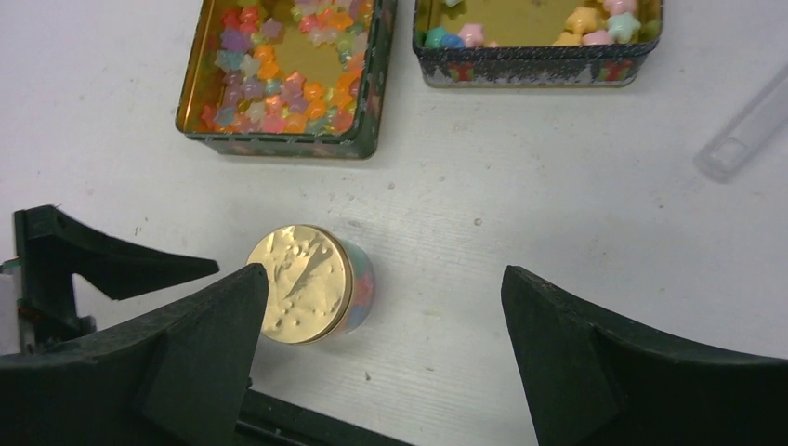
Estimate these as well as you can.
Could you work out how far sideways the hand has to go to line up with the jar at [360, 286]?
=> 1.9 cm to the left
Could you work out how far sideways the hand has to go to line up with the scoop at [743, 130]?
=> 25.3 cm to the right
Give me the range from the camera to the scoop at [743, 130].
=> about 28.2 cm
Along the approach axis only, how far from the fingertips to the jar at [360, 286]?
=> about 7.0 cm
